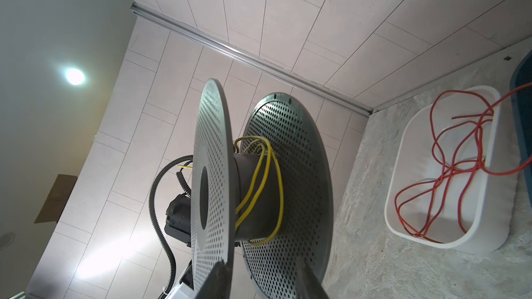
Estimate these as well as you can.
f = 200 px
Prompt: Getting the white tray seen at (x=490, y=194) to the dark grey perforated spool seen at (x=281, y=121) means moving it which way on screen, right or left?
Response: left

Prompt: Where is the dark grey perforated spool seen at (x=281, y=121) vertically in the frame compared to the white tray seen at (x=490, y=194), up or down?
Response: up

